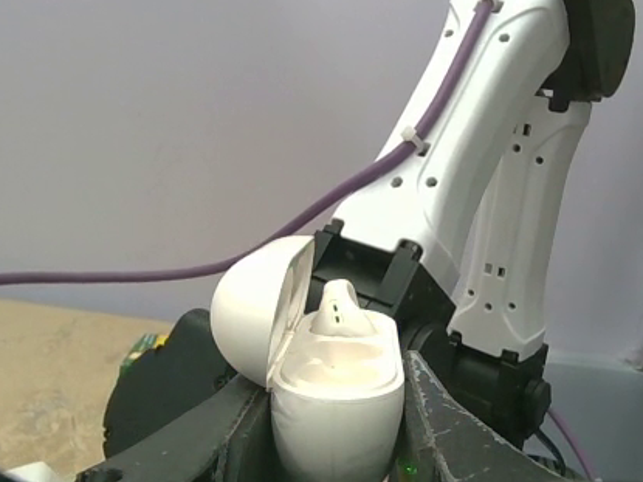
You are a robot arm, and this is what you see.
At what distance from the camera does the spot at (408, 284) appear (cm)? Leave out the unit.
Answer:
27.4
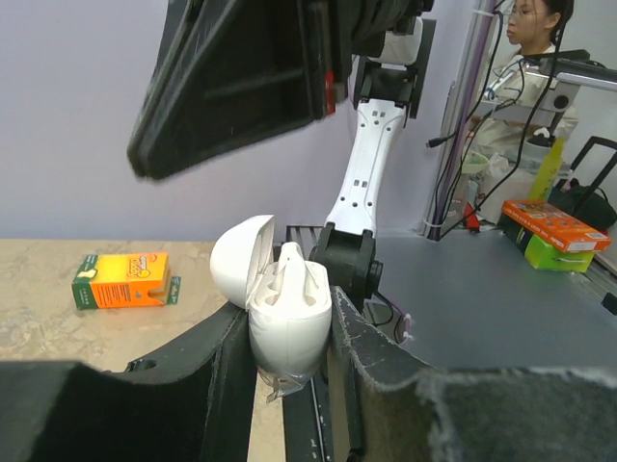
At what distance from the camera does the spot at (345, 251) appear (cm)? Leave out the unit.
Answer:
44.2
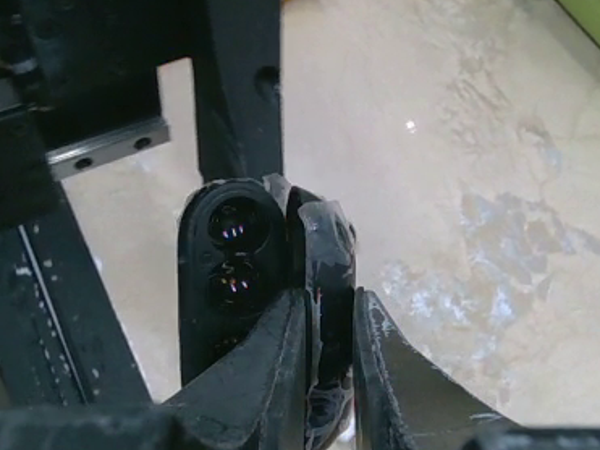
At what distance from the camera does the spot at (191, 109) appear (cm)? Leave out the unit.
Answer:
51.1
